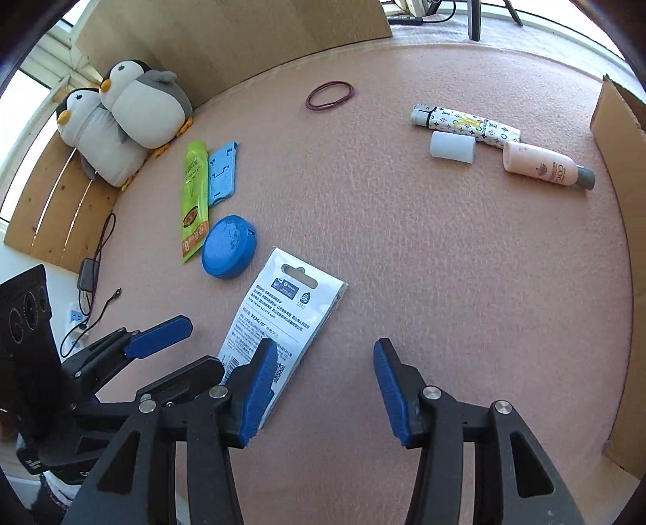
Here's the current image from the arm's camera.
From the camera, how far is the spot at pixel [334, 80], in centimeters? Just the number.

20.9

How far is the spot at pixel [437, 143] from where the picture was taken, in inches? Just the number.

5.2

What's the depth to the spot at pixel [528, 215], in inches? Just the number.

4.2

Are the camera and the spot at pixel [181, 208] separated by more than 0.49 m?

no

